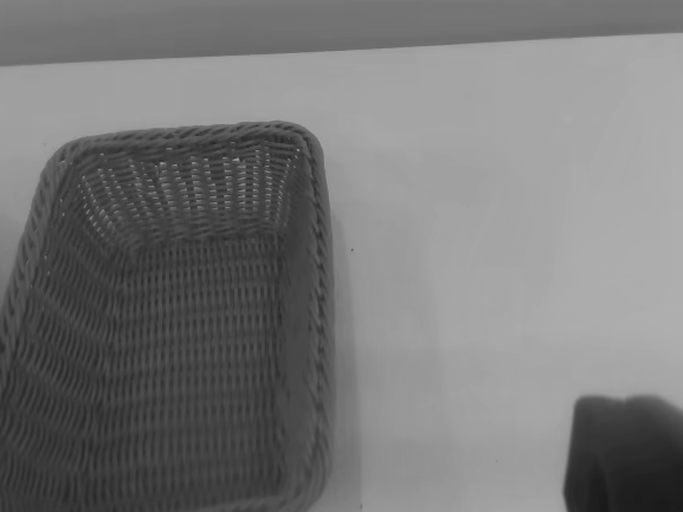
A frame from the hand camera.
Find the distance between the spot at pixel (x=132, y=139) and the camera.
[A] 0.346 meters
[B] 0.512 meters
[B]

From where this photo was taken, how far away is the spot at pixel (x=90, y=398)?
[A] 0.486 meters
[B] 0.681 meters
[A]

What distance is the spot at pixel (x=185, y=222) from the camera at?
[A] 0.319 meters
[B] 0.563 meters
[B]

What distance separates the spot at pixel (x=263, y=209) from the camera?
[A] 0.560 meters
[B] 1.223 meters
[A]

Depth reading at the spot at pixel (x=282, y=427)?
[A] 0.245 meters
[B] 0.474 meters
[B]

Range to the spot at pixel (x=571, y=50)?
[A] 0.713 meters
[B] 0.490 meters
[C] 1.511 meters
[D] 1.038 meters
[A]

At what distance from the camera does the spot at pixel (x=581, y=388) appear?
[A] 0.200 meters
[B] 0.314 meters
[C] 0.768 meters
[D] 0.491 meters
[D]

